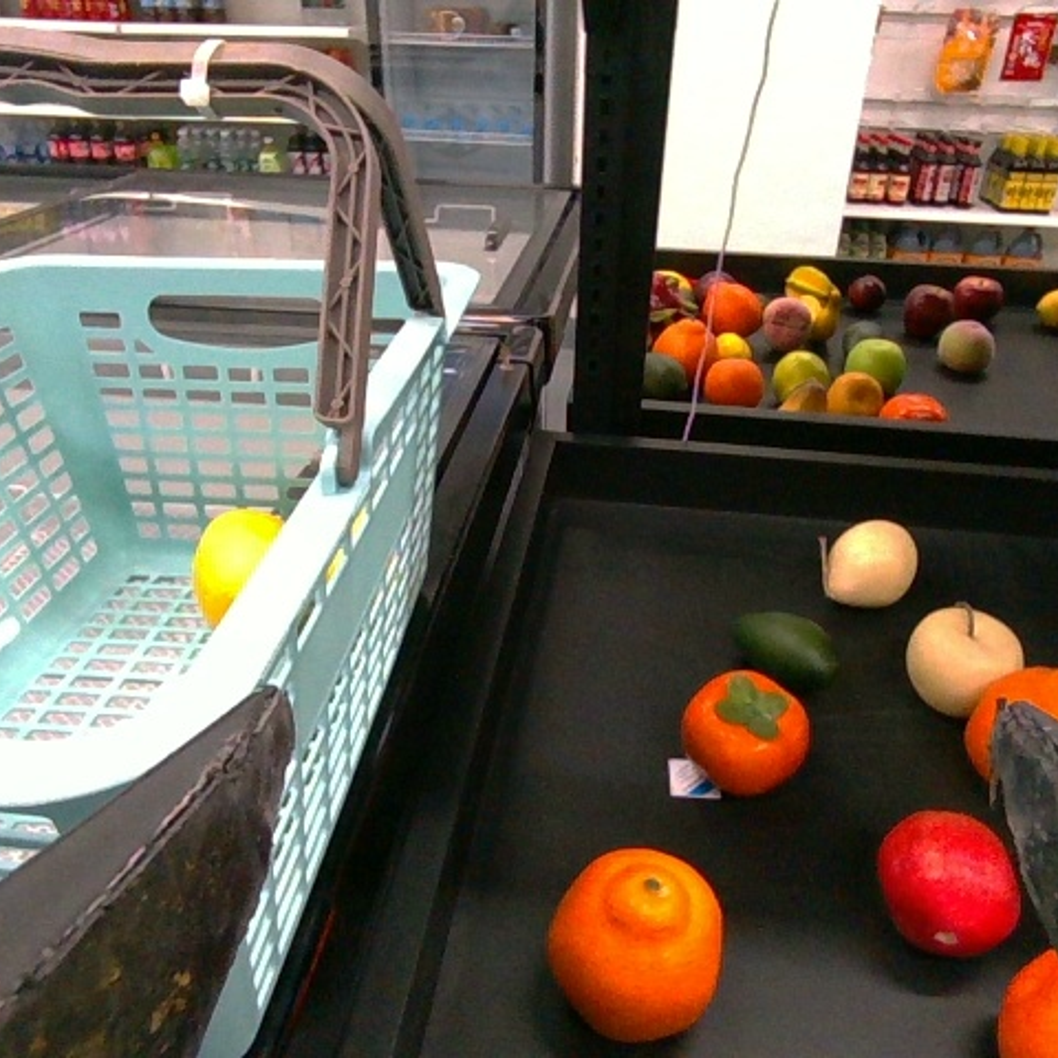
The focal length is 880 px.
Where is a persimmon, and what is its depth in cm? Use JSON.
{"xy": [743, 730], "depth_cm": 58.9}
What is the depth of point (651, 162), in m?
0.82
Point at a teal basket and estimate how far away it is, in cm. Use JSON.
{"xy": [102, 552], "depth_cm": 54.1}
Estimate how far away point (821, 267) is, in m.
1.58
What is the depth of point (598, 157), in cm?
80.5
